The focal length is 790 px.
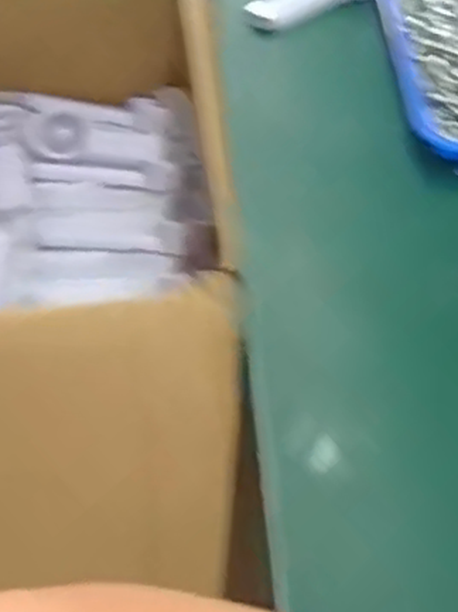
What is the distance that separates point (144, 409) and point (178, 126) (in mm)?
479

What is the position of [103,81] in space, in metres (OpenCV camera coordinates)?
(-0.159, -0.290, 1.038)

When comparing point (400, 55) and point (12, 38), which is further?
point (12, 38)

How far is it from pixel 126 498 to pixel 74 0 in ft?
2.00

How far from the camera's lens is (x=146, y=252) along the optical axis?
786mm

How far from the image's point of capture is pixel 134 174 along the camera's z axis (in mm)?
861

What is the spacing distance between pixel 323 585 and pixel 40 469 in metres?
0.21

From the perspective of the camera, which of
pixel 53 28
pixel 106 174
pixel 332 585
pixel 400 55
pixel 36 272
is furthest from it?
pixel 53 28

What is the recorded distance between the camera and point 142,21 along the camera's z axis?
96.4 cm

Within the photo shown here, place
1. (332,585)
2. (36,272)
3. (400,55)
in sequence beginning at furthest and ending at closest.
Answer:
(36,272) → (400,55) → (332,585)

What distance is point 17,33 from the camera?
3.102 feet

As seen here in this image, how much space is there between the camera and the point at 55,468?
0.55 metres

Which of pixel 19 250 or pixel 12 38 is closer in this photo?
pixel 19 250

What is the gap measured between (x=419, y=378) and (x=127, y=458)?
0.21m

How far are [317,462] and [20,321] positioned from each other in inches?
8.93

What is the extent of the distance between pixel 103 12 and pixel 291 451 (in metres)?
0.61

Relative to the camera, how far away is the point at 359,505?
0.57 meters

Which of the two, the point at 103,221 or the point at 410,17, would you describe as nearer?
the point at 410,17

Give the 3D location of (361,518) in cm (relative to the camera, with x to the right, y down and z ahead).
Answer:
(9.6, 15.2, 57.3)

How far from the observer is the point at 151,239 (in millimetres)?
804

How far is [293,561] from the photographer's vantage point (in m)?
0.57

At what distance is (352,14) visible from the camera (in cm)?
80.0

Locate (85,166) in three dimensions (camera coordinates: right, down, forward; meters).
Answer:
(-0.153, -0.152, 0.877)
